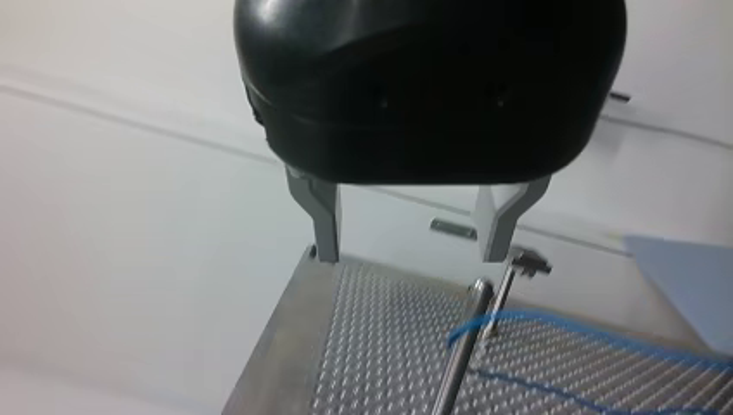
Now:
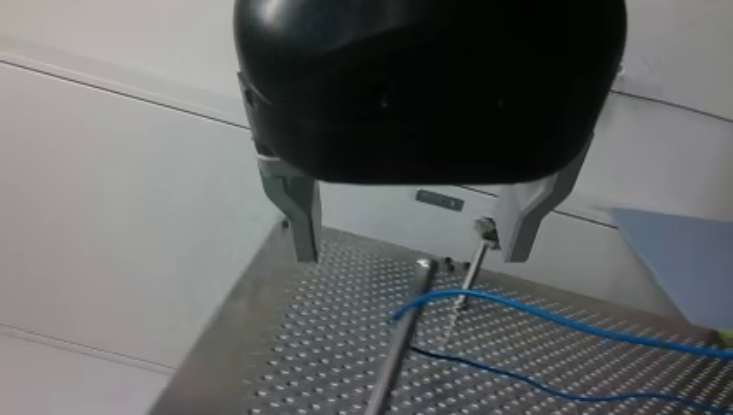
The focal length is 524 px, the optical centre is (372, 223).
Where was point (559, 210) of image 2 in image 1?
[573, 239]
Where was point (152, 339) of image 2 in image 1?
[169, 373]
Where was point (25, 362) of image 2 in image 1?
[42, 398]
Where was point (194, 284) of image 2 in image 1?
[211, 317]
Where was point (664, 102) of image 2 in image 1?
[671, 131]
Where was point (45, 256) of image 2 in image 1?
[65, 291]
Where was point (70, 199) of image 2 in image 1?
[90, 234]
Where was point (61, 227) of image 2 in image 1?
[81, 262]
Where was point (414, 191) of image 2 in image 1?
[428, 219]
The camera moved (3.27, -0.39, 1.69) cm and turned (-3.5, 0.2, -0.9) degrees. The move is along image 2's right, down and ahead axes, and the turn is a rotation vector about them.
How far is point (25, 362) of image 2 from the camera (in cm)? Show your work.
In image 1: (42, 398)
Lens distortion: small
Corrected for the turn = (42, 398) rotated by (3.5, -0.2, 0.9) degrees = (43, 358)
Disparity in x = 43 - 25 = 18 px
Pixels from centre = 43 - 372 = -329 px
Depth = (focal length * move right - pixels from centre * move ahead) / disparity = (524 * 3.27 - (-329) * 1.69) / 18 = (1713.48 - (-556.01)) / 18 = 2269.49 / 18 = 126.1 cm
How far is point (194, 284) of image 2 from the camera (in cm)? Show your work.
In image 1: (211, 317)
Lens distortion: small
Corrected for the turn = (211, 317) rotated by (3.5, -0.2, 0.9) degrees = (209, 282)
Disparity in x = 209 - 194 = 15 px
Pixels from centre = 209 - 372 = -163 px
Depth = (focal length * move right - pixels from centre * move ahead) / disparity = (524 * 3.27 - (-163) * 1.69) / 15 = (1713.48 - (-275.47)) / 15 = 1988.95 / 15 = 132.6 cm
